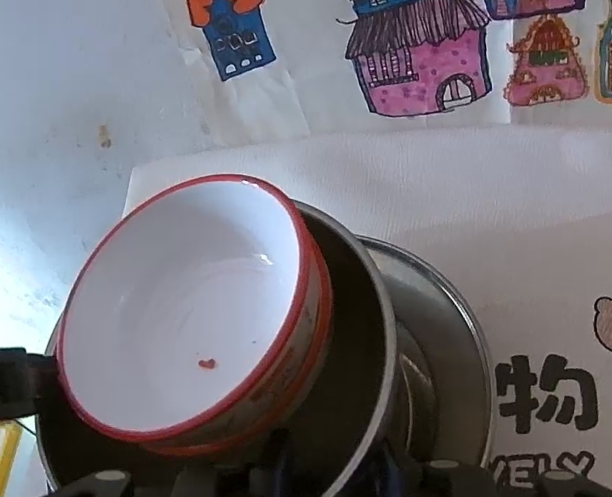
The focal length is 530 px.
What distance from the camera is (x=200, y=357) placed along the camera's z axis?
150mm

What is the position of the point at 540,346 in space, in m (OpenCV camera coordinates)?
(0.093, 0.037, 0.193)

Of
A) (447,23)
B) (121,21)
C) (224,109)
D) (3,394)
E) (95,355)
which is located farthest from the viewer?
(224,109)

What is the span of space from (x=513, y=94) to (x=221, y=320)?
8.63 inches

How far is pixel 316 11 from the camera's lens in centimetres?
26.6

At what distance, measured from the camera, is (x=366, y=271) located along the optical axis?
13.5 centimetres

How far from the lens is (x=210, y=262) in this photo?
0.532 feet

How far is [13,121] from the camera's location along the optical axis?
34.6 centimetres

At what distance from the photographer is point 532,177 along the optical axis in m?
0.256

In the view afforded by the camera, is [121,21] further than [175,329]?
Yes

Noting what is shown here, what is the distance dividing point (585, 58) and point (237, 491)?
0.910ft

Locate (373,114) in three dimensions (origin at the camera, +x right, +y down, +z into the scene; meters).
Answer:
(0.040, -0.081, 0.309)

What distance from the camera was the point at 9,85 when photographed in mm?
323

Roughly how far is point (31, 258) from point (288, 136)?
30.3 cm

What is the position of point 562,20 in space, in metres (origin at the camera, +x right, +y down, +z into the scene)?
(0.133, -0.126, 0.240)

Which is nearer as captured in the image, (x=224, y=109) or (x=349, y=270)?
(x=349, y=270)

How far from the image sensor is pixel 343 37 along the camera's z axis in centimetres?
27.5

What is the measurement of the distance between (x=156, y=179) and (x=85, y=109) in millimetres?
75

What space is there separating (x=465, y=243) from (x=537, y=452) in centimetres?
10.5

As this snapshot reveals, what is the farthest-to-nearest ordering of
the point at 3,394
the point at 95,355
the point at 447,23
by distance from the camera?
1. the point at 447,23
2. the point at 95,355
3. the point at 3,394

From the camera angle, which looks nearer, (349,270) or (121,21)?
(349,270)

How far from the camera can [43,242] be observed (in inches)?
17.64

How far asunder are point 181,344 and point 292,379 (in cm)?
4.9
